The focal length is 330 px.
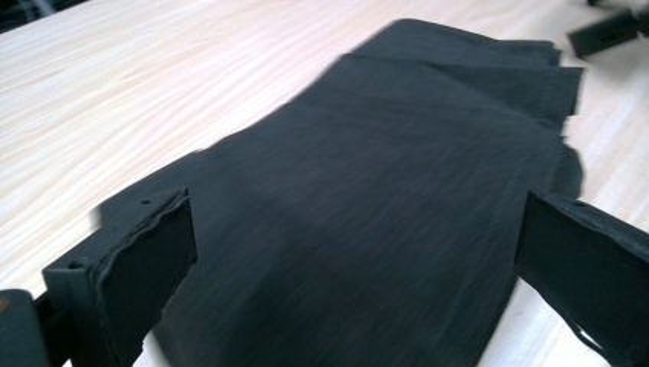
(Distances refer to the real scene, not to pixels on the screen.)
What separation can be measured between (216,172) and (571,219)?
7.85 inches

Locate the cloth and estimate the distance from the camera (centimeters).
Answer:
(366,207), 20.2 centimeters

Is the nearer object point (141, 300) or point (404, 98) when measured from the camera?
point (141, 300)

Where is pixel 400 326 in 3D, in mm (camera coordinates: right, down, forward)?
(37, 70, 162)

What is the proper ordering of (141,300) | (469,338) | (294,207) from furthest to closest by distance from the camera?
(294,207) > (469,338) > (141,300)

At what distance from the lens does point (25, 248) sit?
198 millimetres

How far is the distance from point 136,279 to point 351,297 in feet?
0.404

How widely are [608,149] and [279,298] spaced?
0.237 meters

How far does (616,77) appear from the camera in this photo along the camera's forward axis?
0.870ft

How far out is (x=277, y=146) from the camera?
0.778 feet

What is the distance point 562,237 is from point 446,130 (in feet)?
0.569

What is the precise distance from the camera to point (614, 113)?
24.2cm

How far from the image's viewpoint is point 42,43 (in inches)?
13.03

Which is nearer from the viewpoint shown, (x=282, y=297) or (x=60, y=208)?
(x=282, y=297)

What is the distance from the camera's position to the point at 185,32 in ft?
1.081

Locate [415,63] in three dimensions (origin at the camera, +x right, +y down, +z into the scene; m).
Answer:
(0.079, -0.104, 0.287)

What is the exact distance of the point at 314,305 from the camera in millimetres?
170

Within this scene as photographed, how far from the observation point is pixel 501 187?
0.681ft
